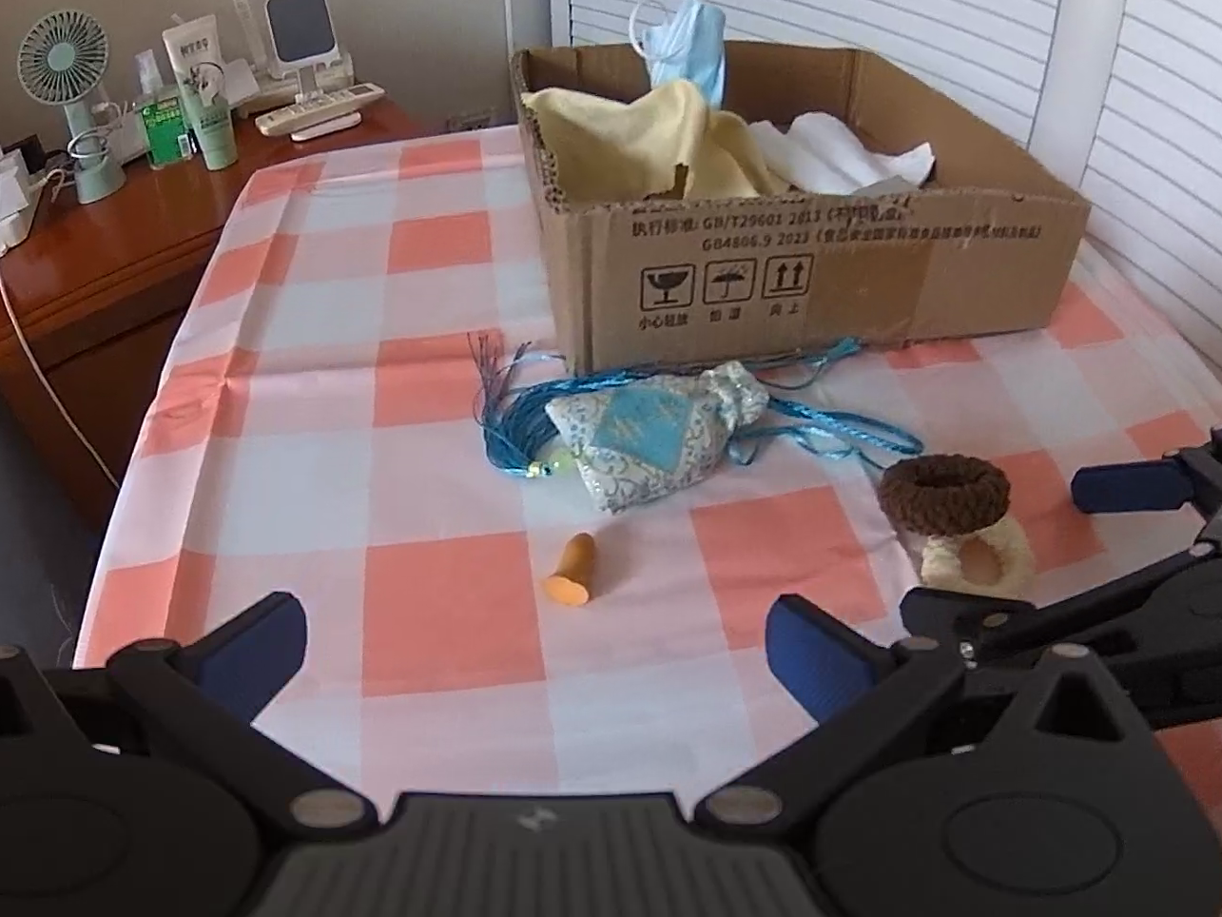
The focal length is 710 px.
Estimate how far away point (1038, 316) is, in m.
0.284
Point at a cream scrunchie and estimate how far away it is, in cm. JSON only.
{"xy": [977, 558], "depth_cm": 20.5}
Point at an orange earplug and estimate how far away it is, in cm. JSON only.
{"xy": [574, 572], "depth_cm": 21.4}
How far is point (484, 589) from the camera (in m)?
0.224
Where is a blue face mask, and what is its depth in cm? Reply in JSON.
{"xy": [682, 45], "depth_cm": 33.6}
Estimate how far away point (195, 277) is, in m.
0.534
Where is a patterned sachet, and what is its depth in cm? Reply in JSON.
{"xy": [653, 435], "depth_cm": 23.9}
